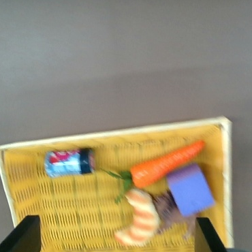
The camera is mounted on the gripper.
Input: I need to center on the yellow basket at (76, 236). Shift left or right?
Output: Left.
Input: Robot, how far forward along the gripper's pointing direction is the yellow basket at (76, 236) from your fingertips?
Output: 353 mm.
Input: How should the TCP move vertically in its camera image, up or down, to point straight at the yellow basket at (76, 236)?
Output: Down.
